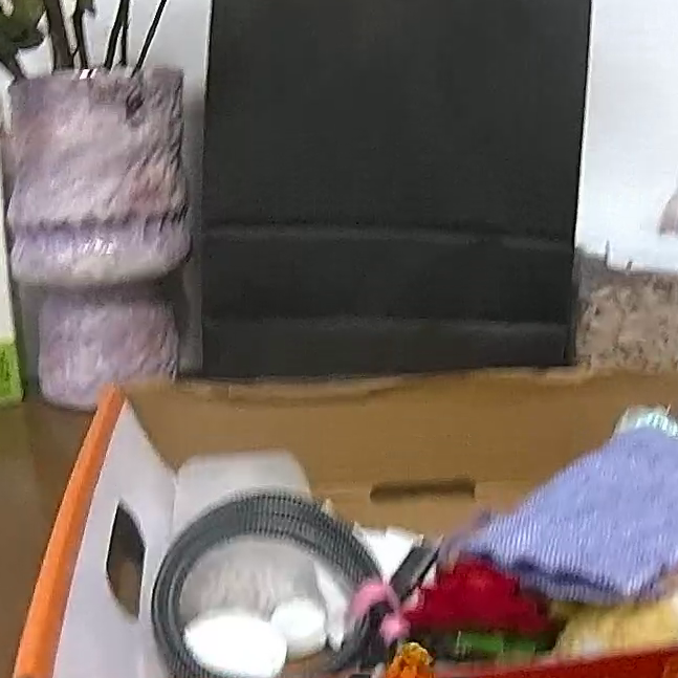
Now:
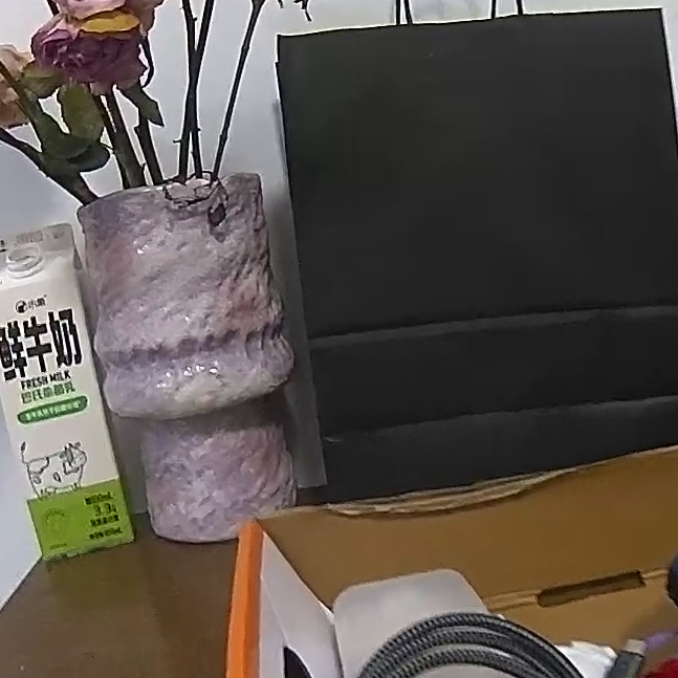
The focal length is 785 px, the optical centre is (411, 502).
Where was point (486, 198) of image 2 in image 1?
[390, 117]
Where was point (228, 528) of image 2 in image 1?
[108, 398]
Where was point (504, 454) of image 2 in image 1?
[373, 358]
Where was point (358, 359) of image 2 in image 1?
[247, 253]
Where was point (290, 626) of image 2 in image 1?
[132, 487]
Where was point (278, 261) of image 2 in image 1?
[188, 152]
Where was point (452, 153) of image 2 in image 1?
[364, 71]
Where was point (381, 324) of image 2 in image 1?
[273, 222]
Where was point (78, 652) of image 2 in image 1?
out of view
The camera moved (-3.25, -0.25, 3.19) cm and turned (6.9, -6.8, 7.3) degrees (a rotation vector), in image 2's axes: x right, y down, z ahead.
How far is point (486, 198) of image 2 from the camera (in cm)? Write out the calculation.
Same point in image 1: (390, 117)
Lens distortion: too large to triangulate
Estimated depth ≈ 46.6 cm
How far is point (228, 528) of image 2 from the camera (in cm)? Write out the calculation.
Same point in image 1: (108, 398)
Lens distortion: too large to triangulate
Estimated depth ≈ 52.6 cm
